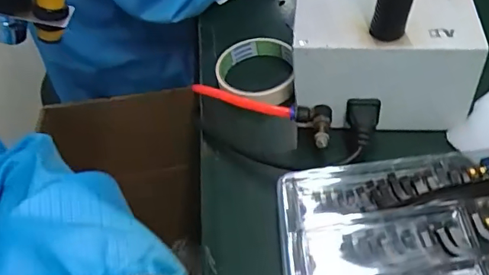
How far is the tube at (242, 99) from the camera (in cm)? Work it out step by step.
Endpoints: (191, 89), (293, 115)
Actual span ≈ 10.0 cm
Span in pixels = √((293 - 191)² + (115 - 89)²) = 105 px
Focal length ≈ 470 px
Distance from the camera = focal length · actual span / span in pixels = 470 · 10.0 / 105 = 44.8 cm
